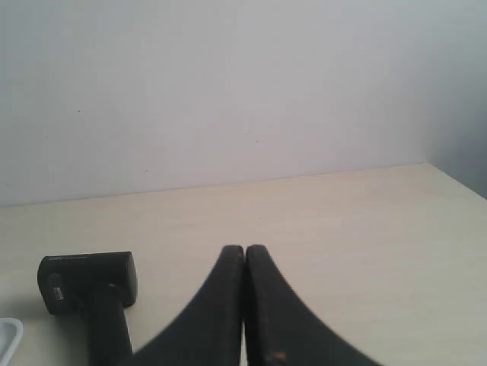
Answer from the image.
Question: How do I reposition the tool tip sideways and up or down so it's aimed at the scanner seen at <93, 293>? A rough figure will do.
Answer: To aim the arm at the scanner seen at <93, 293>, jog it 0.14 m left and 0.16 m down.

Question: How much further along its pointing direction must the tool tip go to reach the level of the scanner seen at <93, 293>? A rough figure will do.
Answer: The scanner seen at <93, 293> lies ahead of the gripper tips, along the gripper axis, by 0.19 m.

